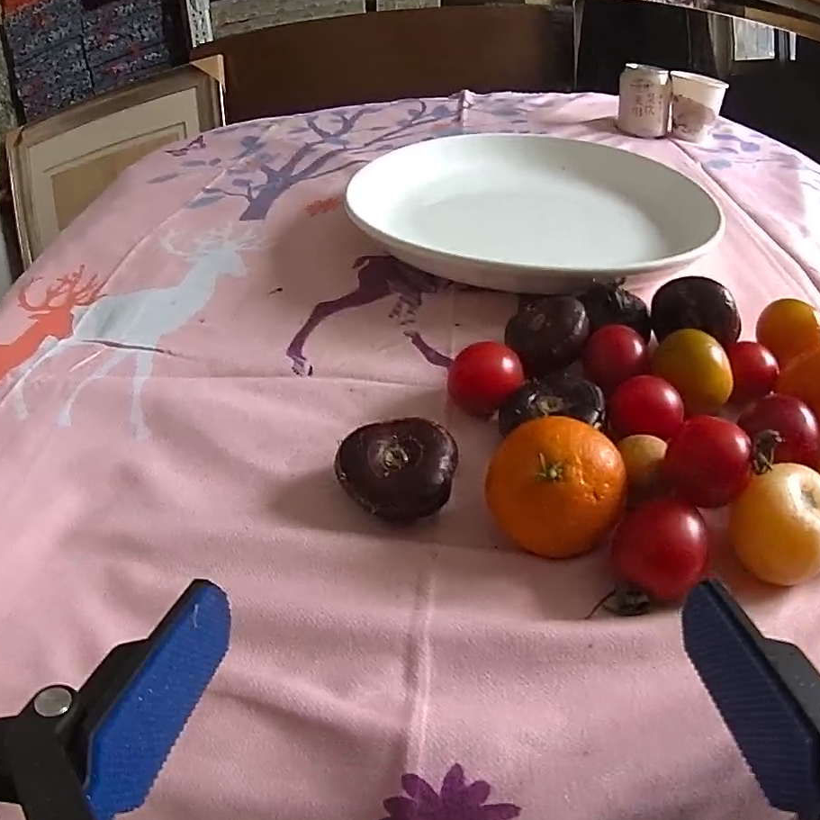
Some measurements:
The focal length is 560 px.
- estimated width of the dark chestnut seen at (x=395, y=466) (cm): 4.3
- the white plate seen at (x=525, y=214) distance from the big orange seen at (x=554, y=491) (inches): 11.1
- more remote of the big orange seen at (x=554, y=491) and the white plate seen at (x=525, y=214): white plate
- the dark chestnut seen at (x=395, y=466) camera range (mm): 191
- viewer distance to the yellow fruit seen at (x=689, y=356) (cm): 21.5
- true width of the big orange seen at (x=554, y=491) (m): 0.044
